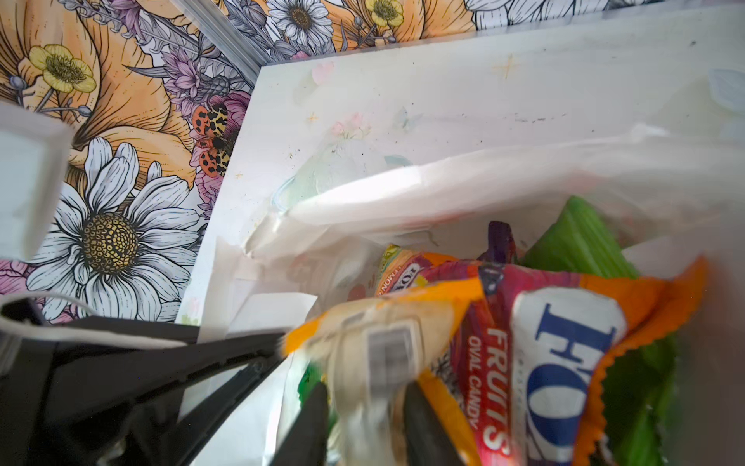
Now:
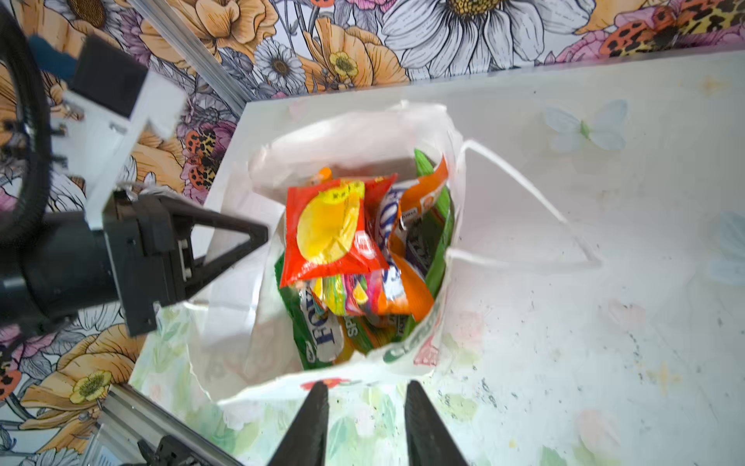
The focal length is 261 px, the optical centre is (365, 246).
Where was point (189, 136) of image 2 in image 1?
[196, 114]
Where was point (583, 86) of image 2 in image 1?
out of view
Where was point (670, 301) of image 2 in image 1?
out of view
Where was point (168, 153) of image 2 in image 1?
[173, 137]
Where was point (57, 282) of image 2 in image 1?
moved
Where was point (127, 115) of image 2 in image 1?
moved
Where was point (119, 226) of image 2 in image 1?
moved
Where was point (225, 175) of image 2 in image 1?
[239, 160]
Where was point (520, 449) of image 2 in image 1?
out of view
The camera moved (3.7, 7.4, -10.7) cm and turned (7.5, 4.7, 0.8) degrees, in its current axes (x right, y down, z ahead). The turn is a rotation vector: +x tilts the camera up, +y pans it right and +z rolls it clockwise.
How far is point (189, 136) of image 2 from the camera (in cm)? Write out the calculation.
Same point in image 1: (196, 114)
Lens distortion: small, but non-square pixels can throw off triangulation
Depth by eye ≈ 65.8 cm
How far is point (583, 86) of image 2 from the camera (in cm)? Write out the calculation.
Same point in image 1: out of view, so can't triangulate
Depth by eye ≈ 41.2 cm
